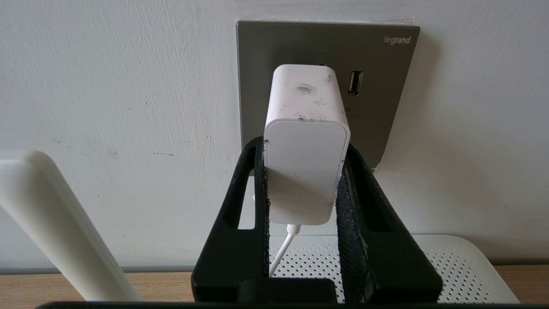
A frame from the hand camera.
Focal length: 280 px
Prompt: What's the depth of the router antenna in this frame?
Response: Close to 0.07 m.

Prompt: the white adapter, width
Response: 0.03 m or so.

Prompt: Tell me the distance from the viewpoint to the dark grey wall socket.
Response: About 0.15 m from the camera.

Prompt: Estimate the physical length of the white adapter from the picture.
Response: It measures roughly 0.08 m.

